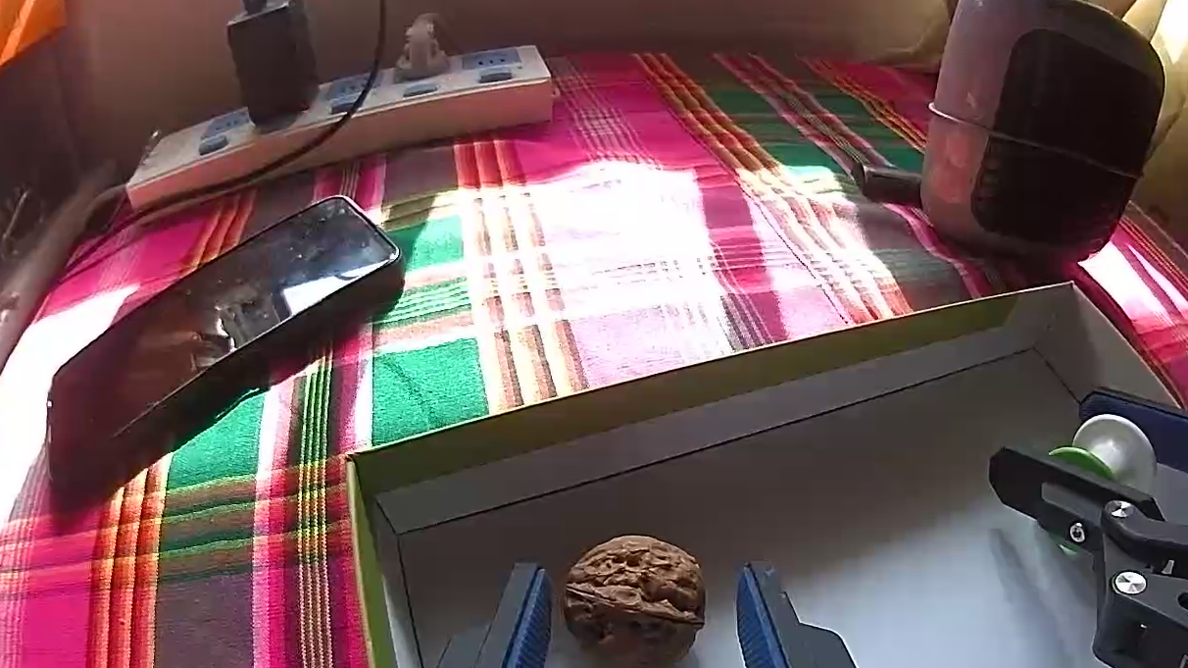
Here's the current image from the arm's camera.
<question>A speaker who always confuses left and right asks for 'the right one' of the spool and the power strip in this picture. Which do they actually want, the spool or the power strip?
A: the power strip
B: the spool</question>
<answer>A: the power strip</answer>
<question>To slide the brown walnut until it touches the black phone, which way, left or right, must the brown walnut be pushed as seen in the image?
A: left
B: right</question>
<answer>A: left</answer>
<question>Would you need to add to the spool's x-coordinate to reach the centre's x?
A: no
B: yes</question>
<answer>A: no</answer>
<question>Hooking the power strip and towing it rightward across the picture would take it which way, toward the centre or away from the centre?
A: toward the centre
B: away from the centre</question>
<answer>A: toward the centre</answer>
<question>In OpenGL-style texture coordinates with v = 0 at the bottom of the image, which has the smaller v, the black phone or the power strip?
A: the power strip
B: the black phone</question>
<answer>B: the black phone</answer>
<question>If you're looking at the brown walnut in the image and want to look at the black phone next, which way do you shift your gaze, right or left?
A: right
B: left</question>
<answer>B: left</answer>
